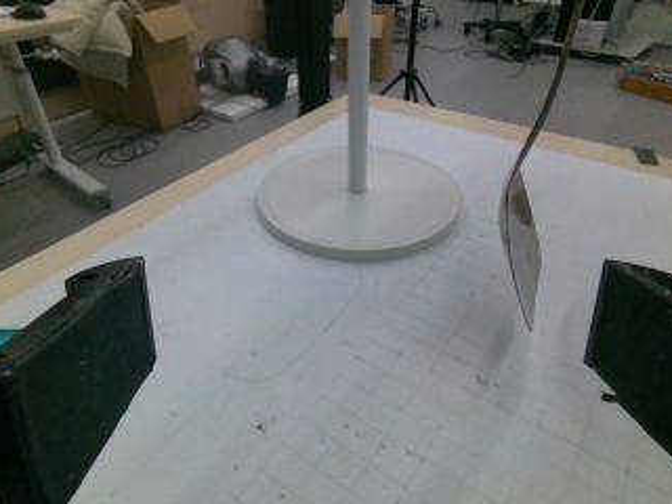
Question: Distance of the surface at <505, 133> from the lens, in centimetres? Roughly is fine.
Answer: 65 cm from the camera.

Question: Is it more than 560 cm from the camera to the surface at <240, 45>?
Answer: nope

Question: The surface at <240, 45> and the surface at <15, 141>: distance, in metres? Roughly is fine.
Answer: My estimate is 1.19 m.

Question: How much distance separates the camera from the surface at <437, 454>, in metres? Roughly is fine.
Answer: 0.26 m or so.

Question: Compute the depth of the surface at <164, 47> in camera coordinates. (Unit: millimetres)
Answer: 2021 mm.

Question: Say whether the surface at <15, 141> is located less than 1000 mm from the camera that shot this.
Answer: nope

